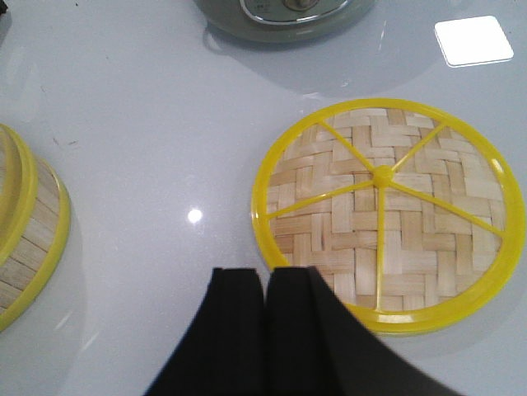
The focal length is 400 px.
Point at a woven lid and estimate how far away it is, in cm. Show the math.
Position in the image: (383, 193)
Edge pixels: (279, 139), (505, 281)
Size in the image = sqrt((505 - 279)**2 + (281 - 139)**2) = 267 px
Physical size ~ 21.4 cm
Depth = focal length * physical size / size in the image = 400 * 21.4 / 267 = 32.1 cm
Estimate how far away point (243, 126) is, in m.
0.43
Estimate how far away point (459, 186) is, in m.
0.32
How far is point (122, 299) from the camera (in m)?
0.34
